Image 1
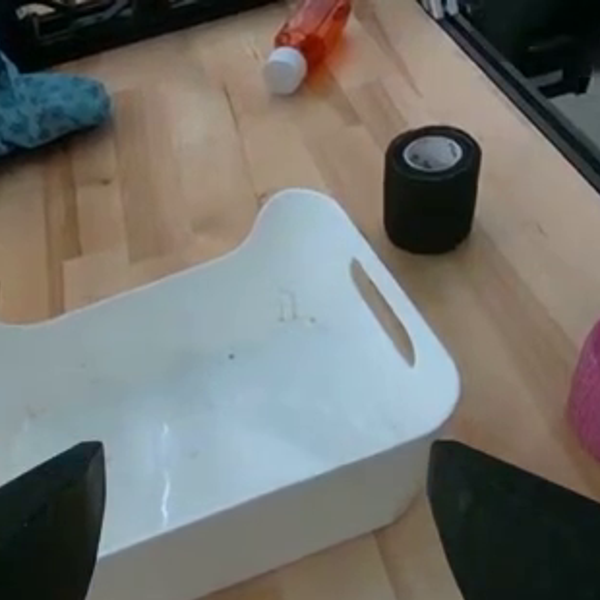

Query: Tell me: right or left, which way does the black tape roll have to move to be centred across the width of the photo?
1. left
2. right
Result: 1
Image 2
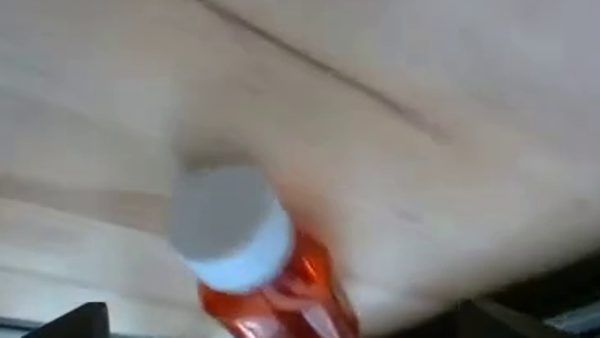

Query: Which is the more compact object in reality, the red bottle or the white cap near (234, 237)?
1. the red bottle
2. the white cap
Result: 2
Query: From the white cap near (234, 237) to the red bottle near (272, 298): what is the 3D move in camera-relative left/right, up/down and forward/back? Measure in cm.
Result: 1.1 cm to the right; 1.8 cm down; 2.4 cm forward
